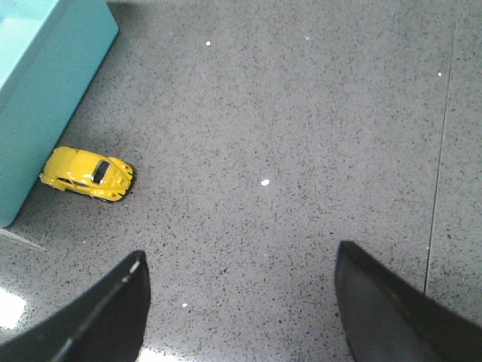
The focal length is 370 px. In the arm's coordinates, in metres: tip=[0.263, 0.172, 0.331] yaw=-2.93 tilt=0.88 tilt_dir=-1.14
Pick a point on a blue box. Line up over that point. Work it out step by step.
Blue box: at (56, 41)
Where the gripper would land: (318, 335)
Gap right in the picture ~ -0.244 m
Gap up in the picture ~ 0.300 m
Picture right, in the arm's axes = (cos(yaw), sin(yaw)) = (cos(-2.93), sin(-2.93)) = (-0.978, -0.210)
Picture up, in the arm's axes = (-sin(yaw), cos(yaw)) = (0.210, -0.978)
Move = gap right * picture right + gap up * picture up = -0.244 * (-0.978, -0.210) + 0.300 * (0.210, -0.978) = (0.302, -0.242) m
Target = tip + move = (0.263, 0.172) + (0.302, -0.242) = (0.565, -0.070) m
Length of the move = sqrt(0.302**2 + (-0.242)**2) = 0.387 m
Lined up before the move (within 0.02 m)? 0.387 >= 0.02, so no
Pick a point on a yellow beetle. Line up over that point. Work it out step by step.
Yellow beetle: at (86, 173)
Where the gripper would land: (318, 335)
Gap right in the picture ~ -0.212 m
Gap up in the picture ~ 0.155 m
Picture right, in the arm's axes = (cos(yaw), sin(yaw)) = (cos(-2.93), sin(-2.93)) = (-0.978, -0.210)
Picture up, in the arm's axes = (-sin(yaw), cos(yaw)) = (0.210, -0.978)
Move = gap right * picture right + gap up * picture up = -0.212 * (-0.978, -0.210) + 0.155 * (0.210, -0.978) = (0.240, -0.107) m
Target = tip + move = (0.263, 0.172) + (0.240, -0.107) = (0.503, 0.065) m
Length of the move = sqrt(0.240**2 + (-0.107)**2) = 0.263 m
Lined up before the move (within 0.02 m)? 0.263 >= 0.02, so no
